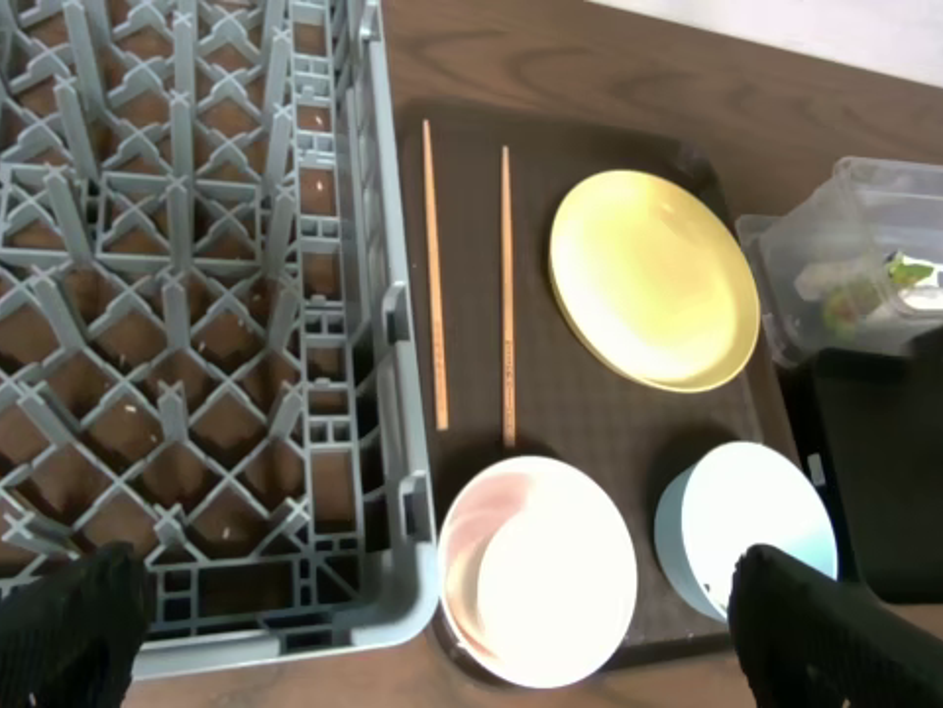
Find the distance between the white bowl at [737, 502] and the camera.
44.2 centimetres.
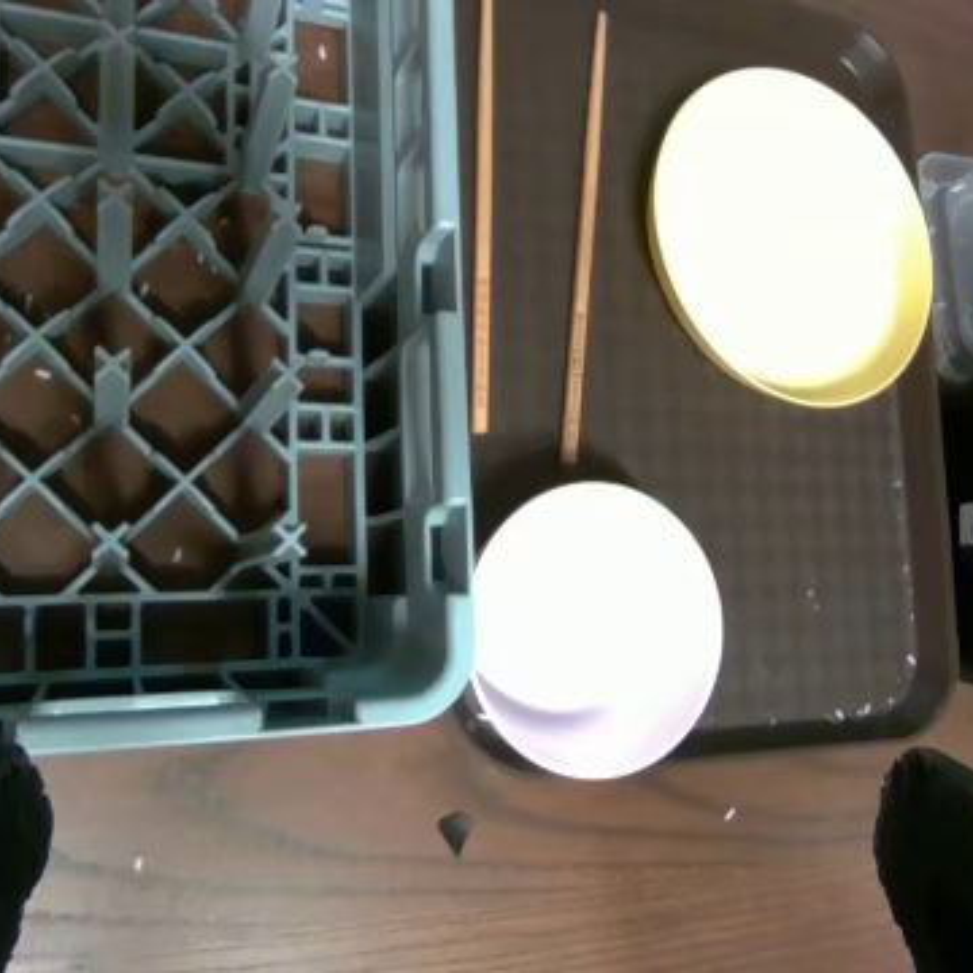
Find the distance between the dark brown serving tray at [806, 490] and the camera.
46.5 centimetres.
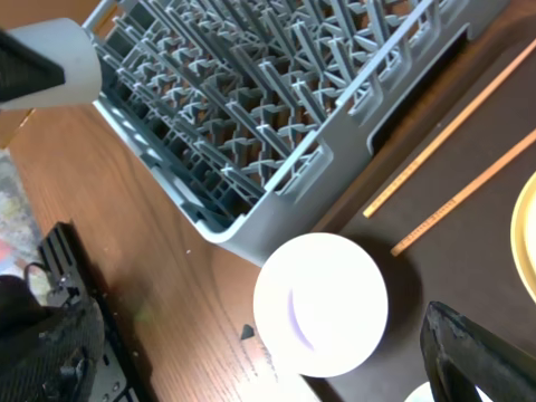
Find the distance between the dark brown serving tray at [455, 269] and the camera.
30.9 centimetres.
